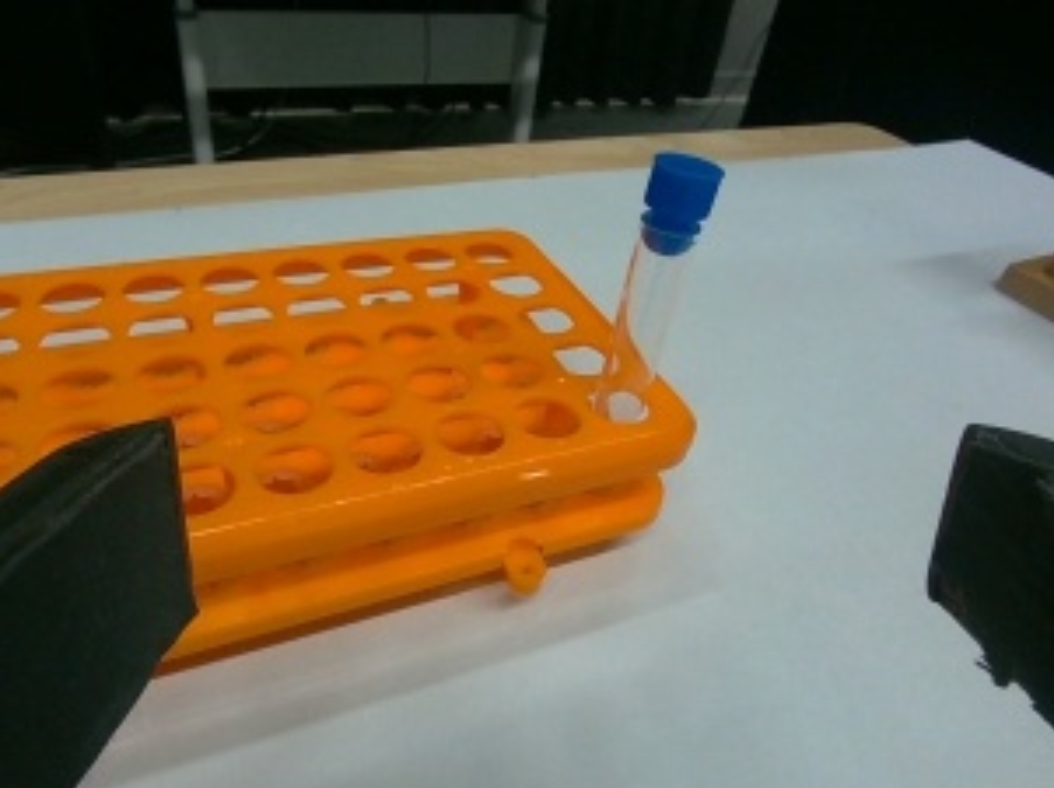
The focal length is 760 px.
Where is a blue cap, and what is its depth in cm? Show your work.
Location: (684, 180)
Opposite edges: (667, 232), (693, 155)
Apparent span = sqrt((693 - 667)**2 + (232 - 155)**2) = 81 px
Physical span ~ 1.8 cm
Depth = focal length * physical span / apparent span = 760 * 1.8 / 81 = 16.9 cm
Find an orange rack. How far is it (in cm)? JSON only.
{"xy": [365, 372], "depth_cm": 21.1}
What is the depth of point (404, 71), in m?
1.717
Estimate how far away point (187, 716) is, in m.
0.179
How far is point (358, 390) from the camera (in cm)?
20.8
